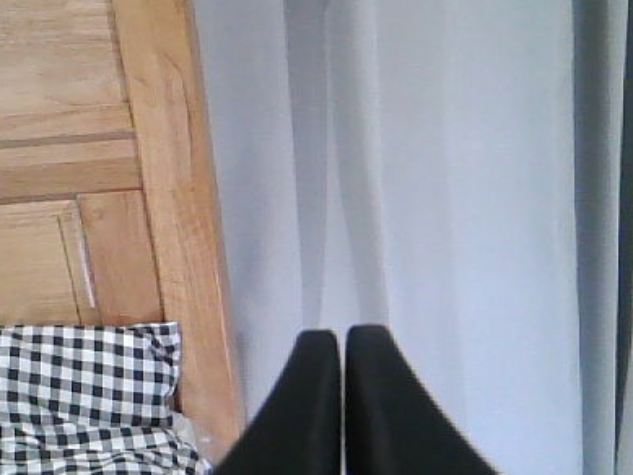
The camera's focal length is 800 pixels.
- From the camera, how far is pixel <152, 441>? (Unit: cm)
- 77.9 centimetres
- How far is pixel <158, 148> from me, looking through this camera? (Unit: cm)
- 75.0 centimetres
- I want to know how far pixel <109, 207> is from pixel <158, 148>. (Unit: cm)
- 8.0 centimetres
